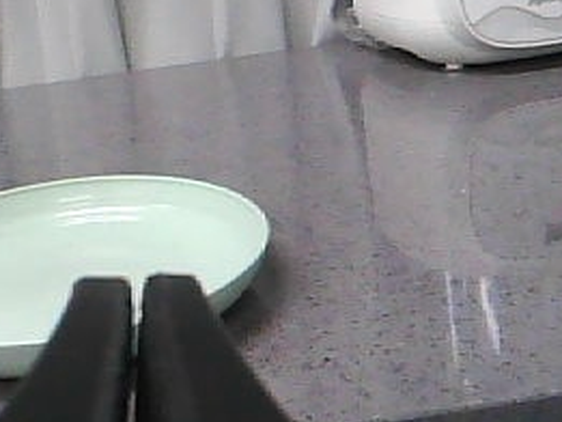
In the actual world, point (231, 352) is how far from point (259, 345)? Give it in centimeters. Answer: It's about 36.1 centimeters.
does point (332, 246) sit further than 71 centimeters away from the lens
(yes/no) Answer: no
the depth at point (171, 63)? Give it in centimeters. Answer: Approximately 99.8 centimeters.
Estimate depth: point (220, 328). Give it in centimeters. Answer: 10.5 centimeters from the camera.
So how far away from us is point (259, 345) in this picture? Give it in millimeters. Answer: Around 459 millimeters.
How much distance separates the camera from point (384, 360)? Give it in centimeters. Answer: Depth: 44.5 centimeters.
